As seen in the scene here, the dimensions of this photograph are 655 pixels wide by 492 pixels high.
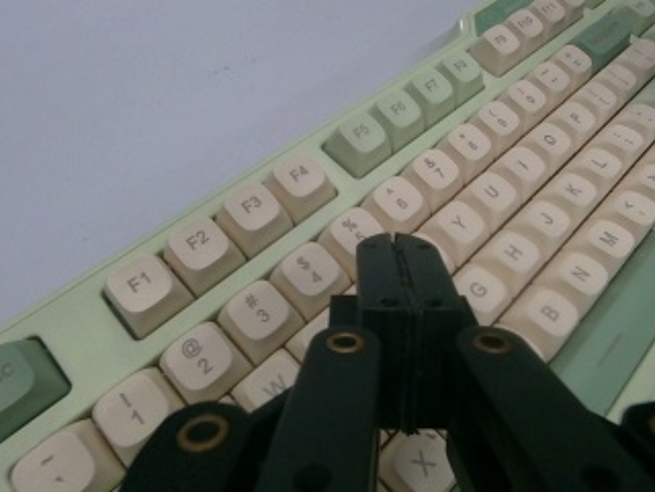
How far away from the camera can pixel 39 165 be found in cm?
19.6

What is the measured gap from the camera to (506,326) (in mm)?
127

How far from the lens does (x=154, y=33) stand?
0.248 metres

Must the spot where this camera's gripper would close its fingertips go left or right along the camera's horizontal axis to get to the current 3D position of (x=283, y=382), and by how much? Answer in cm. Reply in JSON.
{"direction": "left", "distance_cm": 2.6}

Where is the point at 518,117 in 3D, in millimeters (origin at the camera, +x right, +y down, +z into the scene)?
(75, -50, 171)

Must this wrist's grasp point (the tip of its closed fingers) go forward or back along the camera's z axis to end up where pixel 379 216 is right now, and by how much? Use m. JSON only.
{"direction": "forward", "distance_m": 0.029}

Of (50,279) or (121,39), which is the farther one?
(121,39)

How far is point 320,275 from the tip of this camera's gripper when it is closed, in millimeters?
23

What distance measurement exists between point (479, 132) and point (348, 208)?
0.058 metres

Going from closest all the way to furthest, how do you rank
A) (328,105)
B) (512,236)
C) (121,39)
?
(512,236) → (328,105) → (121,39)

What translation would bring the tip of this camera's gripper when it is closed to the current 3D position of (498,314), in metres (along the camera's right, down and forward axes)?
(0.036, 0.013, 0.017)

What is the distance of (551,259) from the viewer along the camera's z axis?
144 mm

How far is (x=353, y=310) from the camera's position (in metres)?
0.083

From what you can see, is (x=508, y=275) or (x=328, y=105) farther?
(x=328, y=105)

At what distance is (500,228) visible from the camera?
0.150 metres

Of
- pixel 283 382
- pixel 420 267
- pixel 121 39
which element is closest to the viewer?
pixel 420 267

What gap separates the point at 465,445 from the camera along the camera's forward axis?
0.068 metres

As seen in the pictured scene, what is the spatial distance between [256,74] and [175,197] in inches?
3.36

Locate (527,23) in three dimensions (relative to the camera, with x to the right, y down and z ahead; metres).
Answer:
(0.089, -0.099, 0.194)

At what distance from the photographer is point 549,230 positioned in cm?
14.2

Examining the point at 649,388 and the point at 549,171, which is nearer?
the point at 649,388

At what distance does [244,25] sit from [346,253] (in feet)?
0.603

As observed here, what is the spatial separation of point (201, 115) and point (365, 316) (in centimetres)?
17.0

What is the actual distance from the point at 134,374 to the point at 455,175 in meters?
0.114

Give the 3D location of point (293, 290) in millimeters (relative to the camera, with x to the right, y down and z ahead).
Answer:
(-9, 12, 126)

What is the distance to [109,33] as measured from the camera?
0.247 metres
